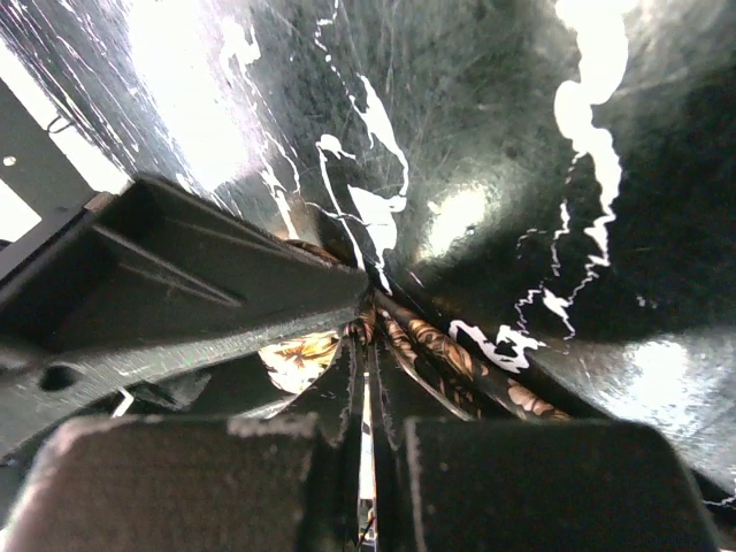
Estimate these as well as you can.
distance camera the surface at (192, 73)
A: 0.125 meters
B: 0.081 meters
A: 0.125 meters
How do the surface at (299, 238) and the surface at (300, 193) compare, which is closer to the camera?
A: the surface at (299, 238)
B: the surface at (300, 193)
B: the surface at (300, 193)
What margin of depth does the surface at (146, 143) have over the surface at (119, 201)?
A: 0.044 meters
B: 0.091 meters
C: 0.063 meters
B: 0.091 meters
Where along the depth axis is the surface at (213, 270), counting from the camera?
A: 0.131 meters
B: 0.285 meters
A: 0.131 meters
Give the 3D distance separating the surface at (299, 238) and the surface at (192, 73).
A: 0.059 meters
B: 0.036 meters
A: 0.059 meters
What's the distance between the surface at (300, 193) and the surface at (312, 259)?
0.019 meters
Estimate the distance from the camera to the surface at (312, 259).
A: 0.133 meters
B: 0.084 meters
A: 0.133 meters
